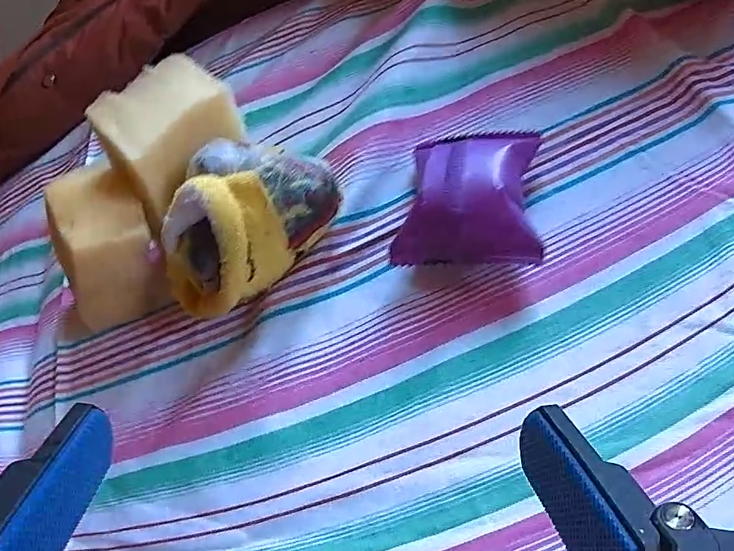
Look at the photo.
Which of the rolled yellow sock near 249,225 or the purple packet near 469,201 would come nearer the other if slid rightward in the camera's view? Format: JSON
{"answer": "the rolled yellow sock"}
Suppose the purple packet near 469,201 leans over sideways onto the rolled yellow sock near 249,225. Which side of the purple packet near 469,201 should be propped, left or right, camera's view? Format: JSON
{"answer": "left"}
